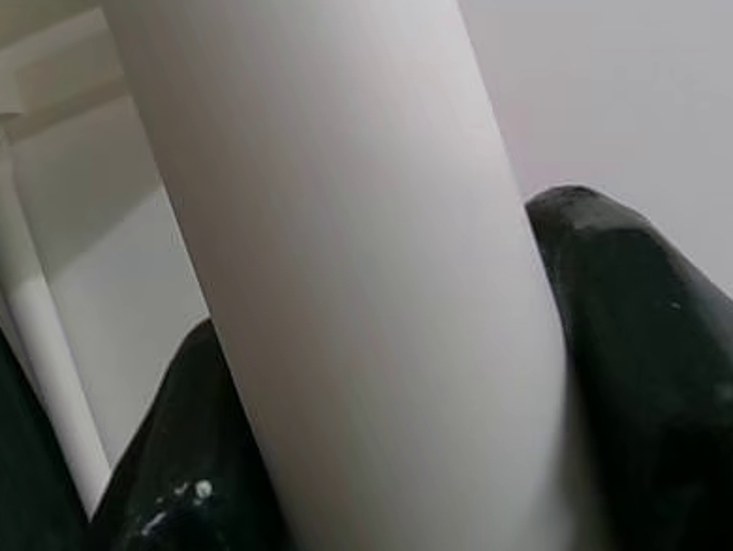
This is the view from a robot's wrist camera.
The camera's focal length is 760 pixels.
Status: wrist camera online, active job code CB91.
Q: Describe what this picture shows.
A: A close-up of a smooth, white, rounded bar between two shiny black gripper fingers, with pale surfaces and another white bar behind.
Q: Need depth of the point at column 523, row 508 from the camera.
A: 6.5 cm
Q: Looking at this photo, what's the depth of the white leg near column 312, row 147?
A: 6.0 cm
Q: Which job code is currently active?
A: CB91
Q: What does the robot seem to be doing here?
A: It seems to be gripping or handling a white, rod-like part.
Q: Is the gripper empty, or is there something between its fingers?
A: There is something between its fingers.
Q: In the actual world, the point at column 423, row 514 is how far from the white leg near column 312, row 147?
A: 3.1 cm
